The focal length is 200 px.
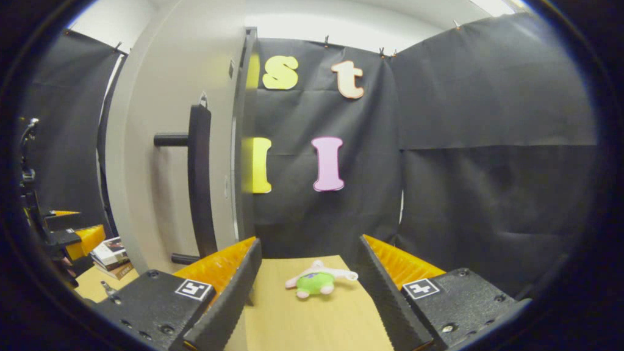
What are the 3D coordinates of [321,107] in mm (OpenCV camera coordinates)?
(56, -417, 1010)

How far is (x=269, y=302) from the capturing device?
20.56 inches

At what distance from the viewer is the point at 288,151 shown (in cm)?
99.5

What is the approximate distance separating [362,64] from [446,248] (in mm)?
1308

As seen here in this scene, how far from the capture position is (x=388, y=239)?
1068mm

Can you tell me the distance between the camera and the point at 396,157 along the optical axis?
3.441 feet

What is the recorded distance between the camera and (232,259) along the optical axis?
0.11 metres

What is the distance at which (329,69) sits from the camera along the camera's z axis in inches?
39.56

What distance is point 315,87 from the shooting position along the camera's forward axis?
1002mm

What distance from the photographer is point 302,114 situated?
1001 millimetres

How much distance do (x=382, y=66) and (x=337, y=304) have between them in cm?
143.8

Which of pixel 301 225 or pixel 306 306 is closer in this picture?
pixel 306 306

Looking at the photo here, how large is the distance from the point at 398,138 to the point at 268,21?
4.125ft

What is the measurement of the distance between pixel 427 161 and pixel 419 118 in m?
0.27

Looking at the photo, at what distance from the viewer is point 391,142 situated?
1.04 m

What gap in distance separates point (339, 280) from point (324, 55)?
4.424ft

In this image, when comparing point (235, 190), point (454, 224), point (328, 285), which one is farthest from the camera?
point (454, 224)

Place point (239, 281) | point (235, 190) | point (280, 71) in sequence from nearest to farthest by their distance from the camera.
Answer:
point (239, 281), point (235, 190), point (280, 71)

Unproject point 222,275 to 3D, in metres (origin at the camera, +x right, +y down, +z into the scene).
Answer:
(-0.050, 0.066, 0.091)

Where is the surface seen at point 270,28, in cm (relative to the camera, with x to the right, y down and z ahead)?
(-27.1, -110.8, 94.0)

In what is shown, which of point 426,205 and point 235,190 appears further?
point 426,205

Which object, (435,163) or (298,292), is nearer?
(298,292)

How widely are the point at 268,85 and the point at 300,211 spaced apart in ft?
2.64
